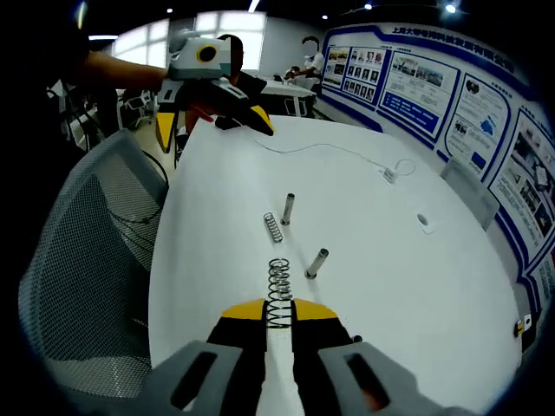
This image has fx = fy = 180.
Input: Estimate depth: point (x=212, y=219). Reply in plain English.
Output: Point (x=212, y=219) appears at a camera distance of 28.8 cm.
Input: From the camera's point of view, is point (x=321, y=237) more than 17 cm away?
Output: yes
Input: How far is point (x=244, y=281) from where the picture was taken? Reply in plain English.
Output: Along the camera's viewing axis, point (x=244, y=281) is 22.4 cm out.
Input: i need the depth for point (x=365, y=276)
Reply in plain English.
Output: The z-distance from the camera to point (x=365, y=276) is 25.1 cm.
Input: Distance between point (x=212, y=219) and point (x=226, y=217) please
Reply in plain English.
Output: Going straight from point (x=212, y=219) to point (x=226, y=217) covers 2.4 cm.
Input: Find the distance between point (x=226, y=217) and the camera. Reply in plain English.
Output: The range from the camera to point (x=226, y=217) is 29.5 cm.
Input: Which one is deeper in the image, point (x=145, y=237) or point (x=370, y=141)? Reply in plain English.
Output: Between point (x=145, y=237) and point (x=370, y=141), the one that lies farther from the camera is point (x=370, y=141).
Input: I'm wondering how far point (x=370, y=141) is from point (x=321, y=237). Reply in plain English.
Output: The distance separating point (x=321, y=237) and point (x=370, y=141) is roughly 68.6 cm.
